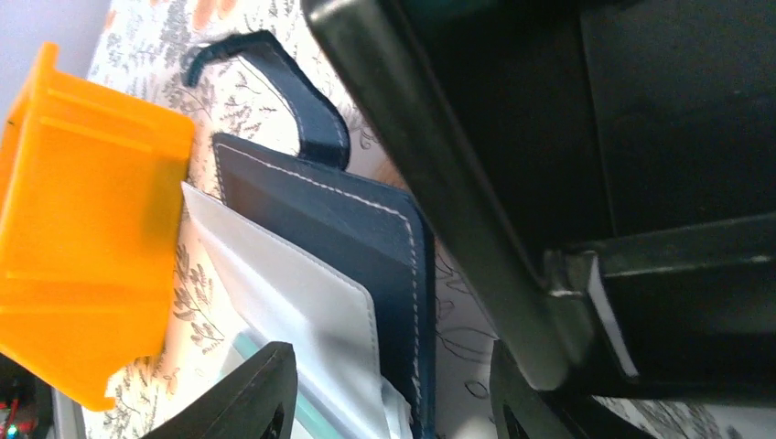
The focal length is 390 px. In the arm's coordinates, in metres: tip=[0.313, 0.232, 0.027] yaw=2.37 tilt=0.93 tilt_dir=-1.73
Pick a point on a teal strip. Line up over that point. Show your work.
Teal strip: pixel (317, 418)
Going straight down, the gripper lands at: (440, 358)
Error right in the picture ~ -0.041 m
Error up in the picture ~ -0.019 m
Picture right, in the arm's axes = (cos(yaw), sin(yaw)) = (cos(2.37), sin(2.37)) = (-0.717, 0.697)
Picture up, in the arm's axes = (-sin(yaw), cos(yaw)) = (-0.697, -0.717)
Move = error right * picture right + error up * picture up = -0.041 * (-0.717, 0.697) + (-0.019) * (-0.697, -0.717) = (0.043, -0.015) m
Target = tip + move = (0.313, 0.232) + (0.043, -0.015) = (0.356, 0.217) m
Distance to move = sqrt(0.043**2 + (-0.015)**2) = 0.046 m
Lined up already (within 0.02 m)? 0.046 >= 0.02, so no
